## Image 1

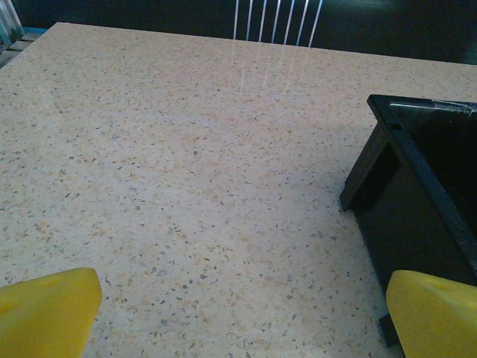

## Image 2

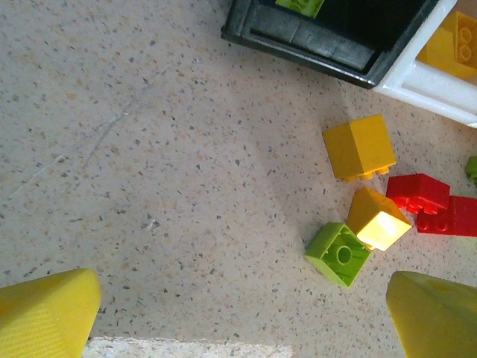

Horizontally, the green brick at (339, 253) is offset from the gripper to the right.
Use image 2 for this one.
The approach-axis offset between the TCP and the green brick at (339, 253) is 9.1cm.
